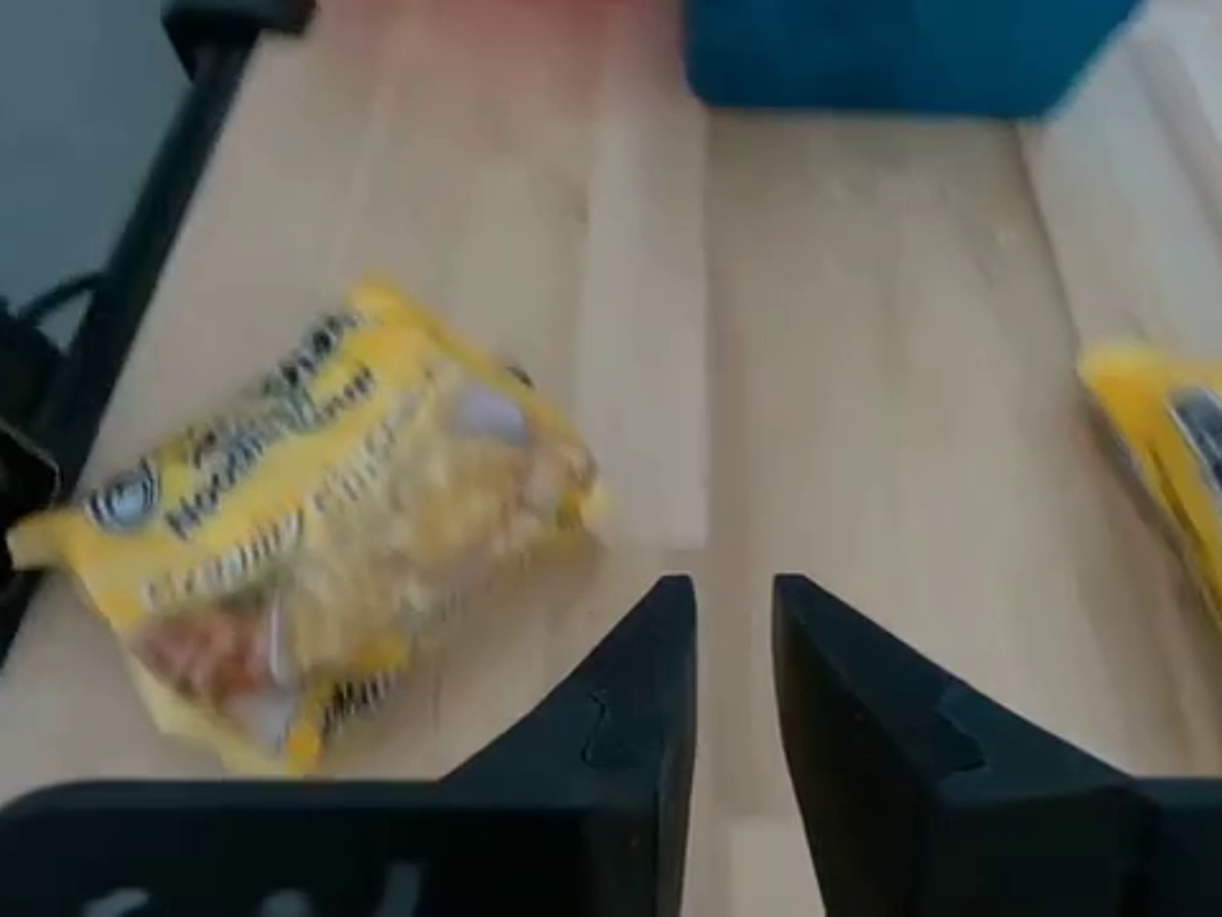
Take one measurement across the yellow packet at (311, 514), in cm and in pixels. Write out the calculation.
Actual size ≈ 12.2 cm
Endpoints: (135, 673), (490, 356)
Apparent size = √((490 − 135)² + (673 − 356)²) = 476 px
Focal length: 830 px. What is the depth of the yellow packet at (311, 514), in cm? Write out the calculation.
Depth = focal length × actual size / apparent size = 830 × 12.2 / 476 = 21.3 cm
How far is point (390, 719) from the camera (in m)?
0.23
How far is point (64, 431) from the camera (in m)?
0.26
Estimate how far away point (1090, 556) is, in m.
0.26
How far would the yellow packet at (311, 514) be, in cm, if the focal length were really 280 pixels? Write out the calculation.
Depth = focal length × actual size / apparent size = 280 × 12.2 / 476 = 7.2 cm
